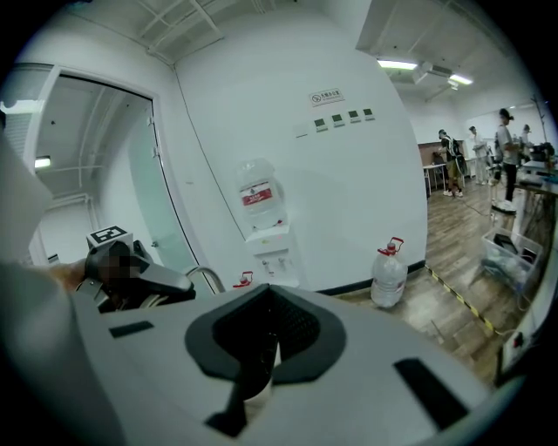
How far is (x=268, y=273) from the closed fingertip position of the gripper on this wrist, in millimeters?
782

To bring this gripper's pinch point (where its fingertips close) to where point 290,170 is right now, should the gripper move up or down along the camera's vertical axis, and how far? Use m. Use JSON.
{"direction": "up", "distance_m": 0.412}

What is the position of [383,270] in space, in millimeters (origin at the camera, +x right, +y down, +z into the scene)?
(736, 331, 720)

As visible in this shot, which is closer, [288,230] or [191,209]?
[288,230]

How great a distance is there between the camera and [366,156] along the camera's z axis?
731 millimetres

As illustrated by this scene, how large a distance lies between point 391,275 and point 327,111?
1.18 metres

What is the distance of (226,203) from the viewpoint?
1017 millimetres

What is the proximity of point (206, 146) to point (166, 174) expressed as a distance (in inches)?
15.25

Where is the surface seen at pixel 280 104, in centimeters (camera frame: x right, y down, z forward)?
(3.5, -82.9, 74.7)

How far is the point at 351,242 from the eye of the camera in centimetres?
91.4

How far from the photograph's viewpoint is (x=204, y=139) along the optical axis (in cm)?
91.8

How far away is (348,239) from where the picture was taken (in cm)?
91.4

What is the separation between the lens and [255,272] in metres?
1.08

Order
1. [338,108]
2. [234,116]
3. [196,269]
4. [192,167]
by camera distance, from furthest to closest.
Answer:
[192,167] → [234,116] → [338,108] → [196,269]

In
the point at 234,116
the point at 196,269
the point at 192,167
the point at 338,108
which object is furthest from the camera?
the point at 192,167

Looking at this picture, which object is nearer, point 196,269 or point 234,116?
point 196,269

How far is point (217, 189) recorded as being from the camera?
39.23 inches

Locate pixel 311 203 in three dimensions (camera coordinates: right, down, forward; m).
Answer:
(0.256, -0.133, 0.902)

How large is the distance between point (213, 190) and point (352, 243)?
1183 millimetres

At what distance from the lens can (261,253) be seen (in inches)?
31.17

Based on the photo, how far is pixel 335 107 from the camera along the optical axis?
681 millimetres

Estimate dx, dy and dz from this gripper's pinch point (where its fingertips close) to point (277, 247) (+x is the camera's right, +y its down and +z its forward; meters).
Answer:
(0.020, 0.095, 0.642)

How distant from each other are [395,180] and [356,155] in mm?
349

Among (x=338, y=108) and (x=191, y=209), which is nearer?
(x=338, y=108)

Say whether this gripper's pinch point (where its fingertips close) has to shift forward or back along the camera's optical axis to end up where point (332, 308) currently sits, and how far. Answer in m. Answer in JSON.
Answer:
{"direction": "back", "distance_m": 0.040}

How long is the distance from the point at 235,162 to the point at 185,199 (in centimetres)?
48.8

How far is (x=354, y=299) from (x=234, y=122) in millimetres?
1720
